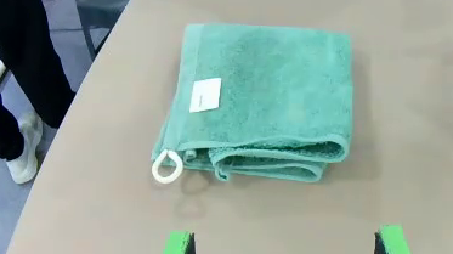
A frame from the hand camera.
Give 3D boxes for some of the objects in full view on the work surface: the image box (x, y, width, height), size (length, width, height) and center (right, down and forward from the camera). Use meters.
green towel: [152, 24, 200, 158], [0.180, 0.168, 0.042], [0.031, -0.030, 0.431] m

